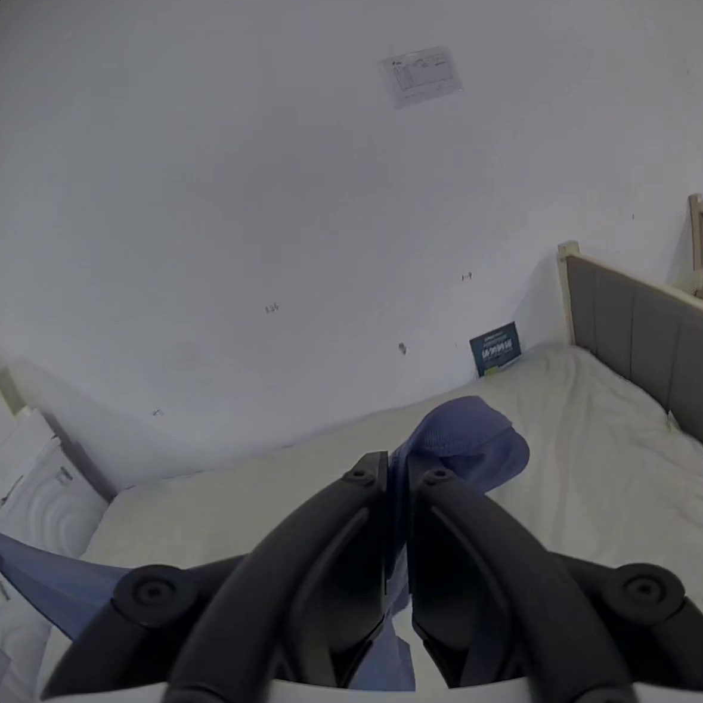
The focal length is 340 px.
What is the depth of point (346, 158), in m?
0.907
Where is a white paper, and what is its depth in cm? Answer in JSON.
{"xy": [417, 76], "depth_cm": 84.6}
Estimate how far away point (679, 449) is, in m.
0.519
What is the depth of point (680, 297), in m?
0.548
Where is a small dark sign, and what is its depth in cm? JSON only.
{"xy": [493, 349], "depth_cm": 116.5}
